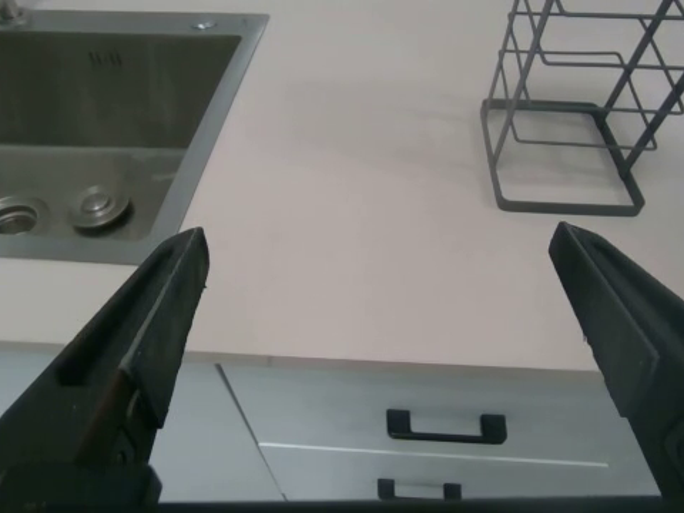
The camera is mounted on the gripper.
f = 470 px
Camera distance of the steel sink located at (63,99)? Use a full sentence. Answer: The steel sink located at (63,99) appears at a camera distance of 61.4 centimeters.
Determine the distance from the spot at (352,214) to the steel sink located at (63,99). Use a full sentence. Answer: From the spot at (352,214) to the steel sink located at (63,99) it is 49.9 centimeters.
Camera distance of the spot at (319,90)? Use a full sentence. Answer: Relative to the camera, the spot at (319,90) sits at a depth of 45.4 centimeters.
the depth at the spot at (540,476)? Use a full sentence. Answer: The spot at (540,476) is at a depth of 51.5 centimeters.
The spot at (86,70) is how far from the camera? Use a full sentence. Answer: The camera is separated from the spot at (86,70) by 58.5 centimeters.
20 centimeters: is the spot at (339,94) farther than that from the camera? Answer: yes
